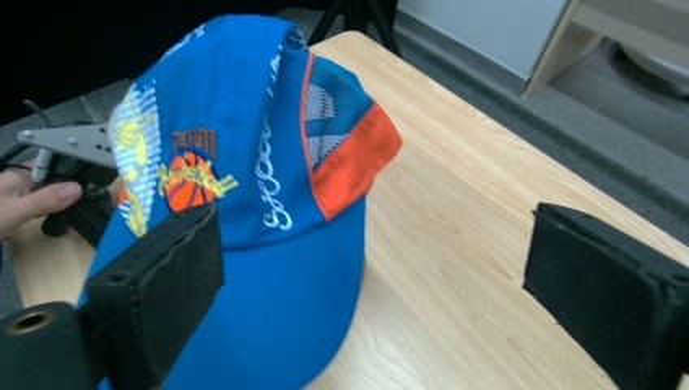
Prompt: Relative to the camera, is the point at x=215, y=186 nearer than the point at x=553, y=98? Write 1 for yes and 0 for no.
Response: 1

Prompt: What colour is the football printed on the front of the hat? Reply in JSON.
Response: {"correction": "The ball printed on the hat is a basketball, not a football.", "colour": "orange"}

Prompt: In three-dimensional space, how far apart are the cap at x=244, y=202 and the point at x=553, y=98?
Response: About 166.7 cm, straight-line.

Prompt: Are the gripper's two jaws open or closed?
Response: The gripper's jaws are open, with a wide gap between them.

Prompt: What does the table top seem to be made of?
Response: Wood or wood-look laminate

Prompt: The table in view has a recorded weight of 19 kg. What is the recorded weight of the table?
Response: 19 kg

